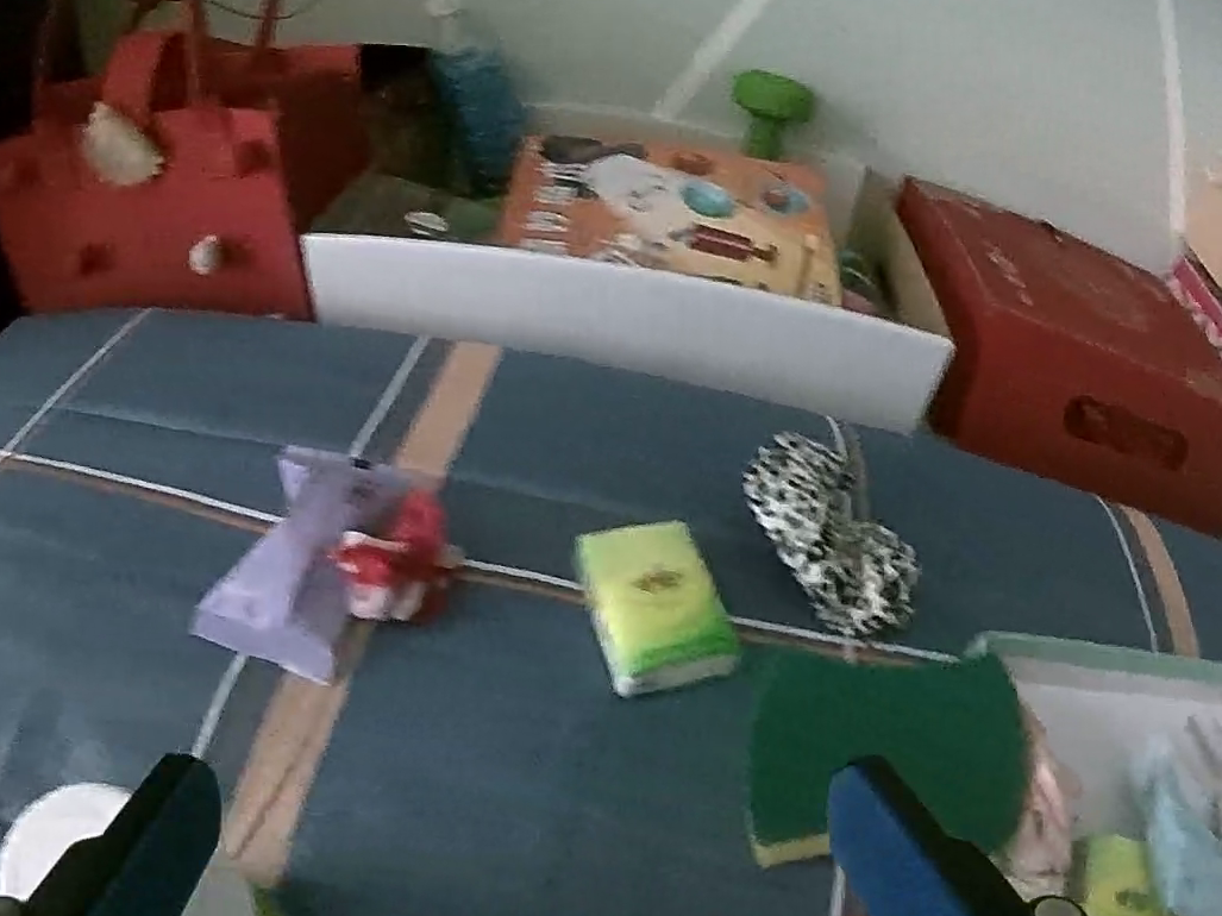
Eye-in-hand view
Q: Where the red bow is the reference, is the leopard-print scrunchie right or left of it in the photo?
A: right
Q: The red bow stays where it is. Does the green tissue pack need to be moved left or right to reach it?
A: left
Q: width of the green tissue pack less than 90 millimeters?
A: yes
